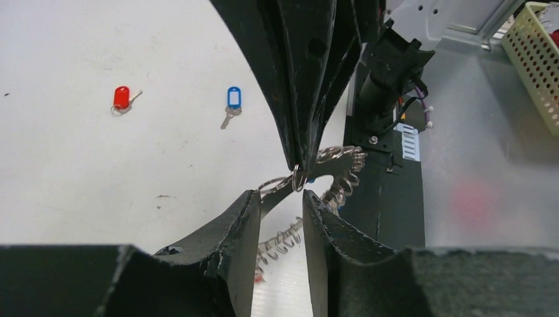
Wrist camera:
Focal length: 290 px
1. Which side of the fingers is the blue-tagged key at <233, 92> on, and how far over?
Estimate: 3.2 inches left.
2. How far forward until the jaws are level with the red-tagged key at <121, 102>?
10.5 inches or so.
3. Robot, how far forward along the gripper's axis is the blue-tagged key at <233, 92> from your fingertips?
About 12.3 inches, forward only.
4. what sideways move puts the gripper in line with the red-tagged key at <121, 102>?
9.8 inches left, approximately.
